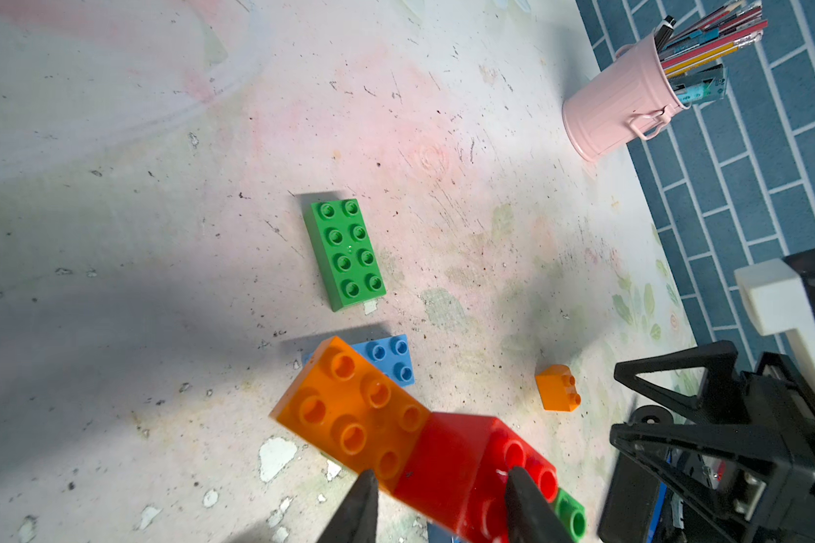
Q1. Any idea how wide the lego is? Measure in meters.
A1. The lego: about 0.035 m.

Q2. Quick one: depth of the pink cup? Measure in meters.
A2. 0.394 m from the camera.

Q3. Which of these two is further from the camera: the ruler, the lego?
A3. The ruler.

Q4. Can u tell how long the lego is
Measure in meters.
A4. About 0.063 m, I think.

